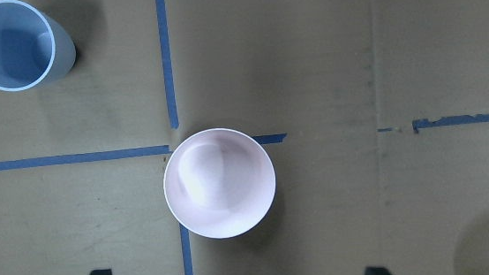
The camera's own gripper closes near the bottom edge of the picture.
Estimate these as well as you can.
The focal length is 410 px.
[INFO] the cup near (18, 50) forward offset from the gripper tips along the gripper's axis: 28.6 centimeters.
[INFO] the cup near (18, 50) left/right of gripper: Left.
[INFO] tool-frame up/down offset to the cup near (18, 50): 10.7 centimeters up.
